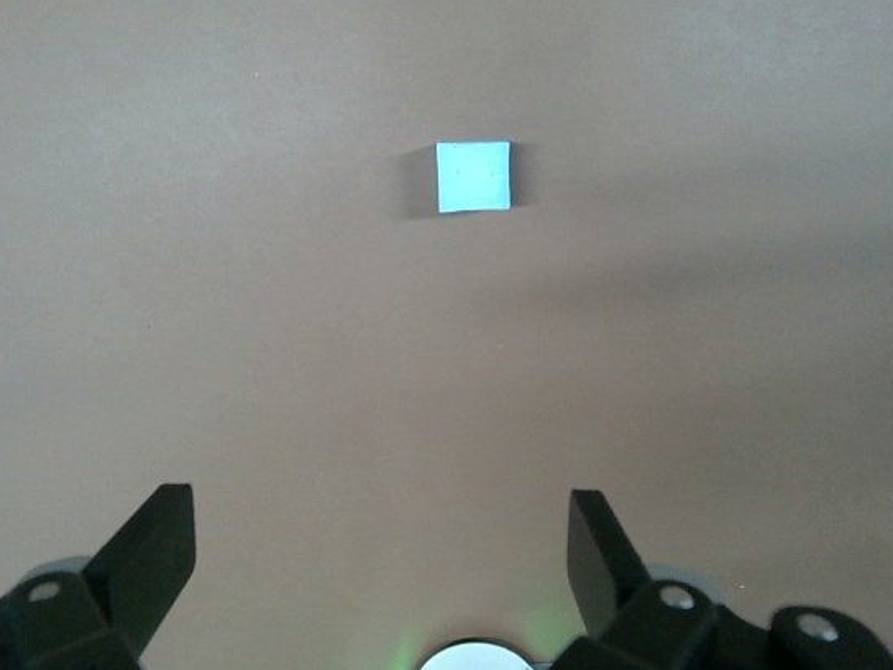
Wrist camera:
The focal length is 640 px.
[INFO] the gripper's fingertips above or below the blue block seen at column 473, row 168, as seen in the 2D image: below
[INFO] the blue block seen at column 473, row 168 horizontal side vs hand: right
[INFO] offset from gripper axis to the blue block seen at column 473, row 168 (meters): right: 0.05 / up: 0.13
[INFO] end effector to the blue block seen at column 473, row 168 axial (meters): 0.40
